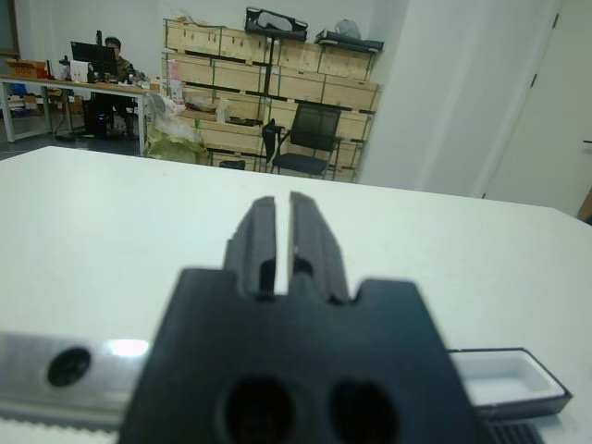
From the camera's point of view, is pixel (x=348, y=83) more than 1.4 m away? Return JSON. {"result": true}
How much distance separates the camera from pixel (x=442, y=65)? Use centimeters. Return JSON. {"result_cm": 231.0}
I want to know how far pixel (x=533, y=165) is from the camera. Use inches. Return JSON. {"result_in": 83.1}
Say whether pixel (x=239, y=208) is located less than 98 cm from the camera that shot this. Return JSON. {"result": true}
